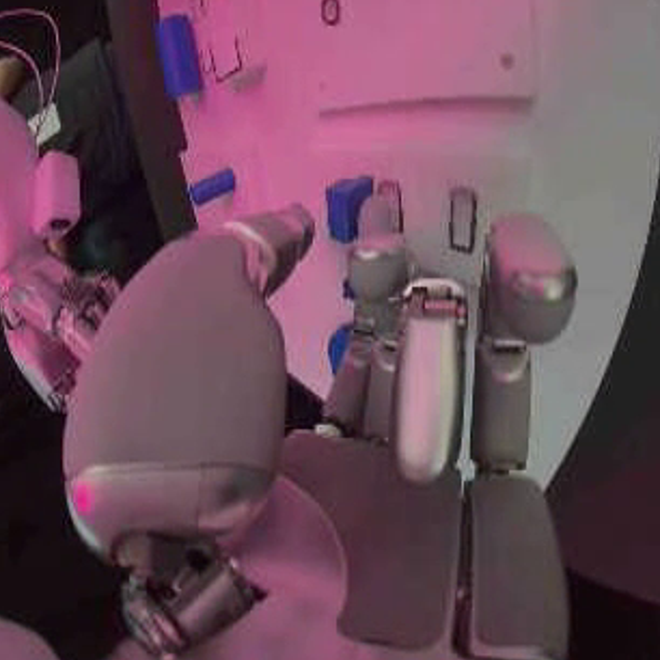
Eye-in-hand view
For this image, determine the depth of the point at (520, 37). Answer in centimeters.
6.2
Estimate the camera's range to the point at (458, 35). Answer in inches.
2.9
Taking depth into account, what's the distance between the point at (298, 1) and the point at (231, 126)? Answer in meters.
0.106
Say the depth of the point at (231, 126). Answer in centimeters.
18.9
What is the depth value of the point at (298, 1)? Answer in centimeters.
10.3
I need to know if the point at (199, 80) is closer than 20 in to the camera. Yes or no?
Yes
